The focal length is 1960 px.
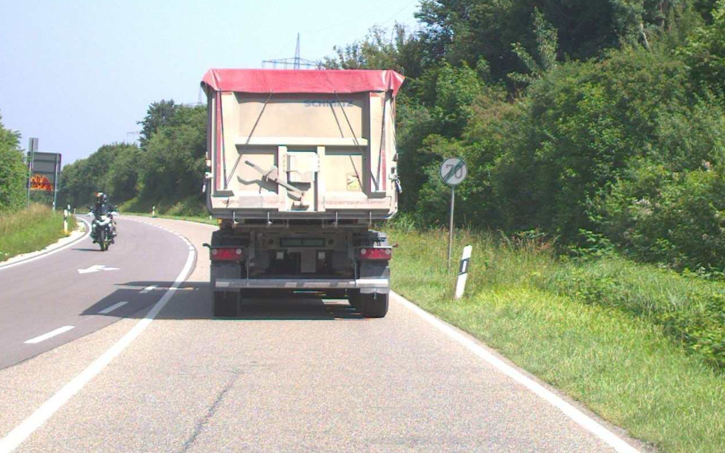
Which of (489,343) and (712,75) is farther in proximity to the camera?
(712,75)

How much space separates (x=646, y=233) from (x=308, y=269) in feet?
39.1

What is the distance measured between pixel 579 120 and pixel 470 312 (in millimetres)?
19715

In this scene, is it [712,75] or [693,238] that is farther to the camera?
[712,75]

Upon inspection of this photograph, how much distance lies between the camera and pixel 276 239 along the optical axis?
85.4 ft

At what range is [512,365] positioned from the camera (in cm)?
1944

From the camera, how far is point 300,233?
26066mm

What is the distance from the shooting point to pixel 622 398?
618 inches

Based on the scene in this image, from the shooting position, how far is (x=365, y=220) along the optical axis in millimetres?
25356

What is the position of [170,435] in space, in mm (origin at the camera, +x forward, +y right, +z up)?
(13220, -1295, -1397)

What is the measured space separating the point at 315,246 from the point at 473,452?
45.2 feet

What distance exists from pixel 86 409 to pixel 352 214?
10699mm

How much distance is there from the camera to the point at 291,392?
16.4m

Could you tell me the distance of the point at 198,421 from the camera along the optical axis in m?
14.2

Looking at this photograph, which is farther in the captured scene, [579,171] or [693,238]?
[579,171]

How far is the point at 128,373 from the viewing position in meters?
18.1

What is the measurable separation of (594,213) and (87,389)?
27.4 m

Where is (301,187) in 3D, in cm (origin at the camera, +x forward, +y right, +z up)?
(2538, -79, 50)

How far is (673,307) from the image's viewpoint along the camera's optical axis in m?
24.0

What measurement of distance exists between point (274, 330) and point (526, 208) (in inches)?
1353

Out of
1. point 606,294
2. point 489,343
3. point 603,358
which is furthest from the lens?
point 606,294

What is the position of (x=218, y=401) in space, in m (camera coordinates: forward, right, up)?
(15.67, -1.15, -1.39)

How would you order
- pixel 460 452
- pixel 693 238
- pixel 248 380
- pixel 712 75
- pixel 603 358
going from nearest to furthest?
pixel 460 452 → pixel 248 380 → pixel 603 358 → pixel 693 238 → pixel 712 75
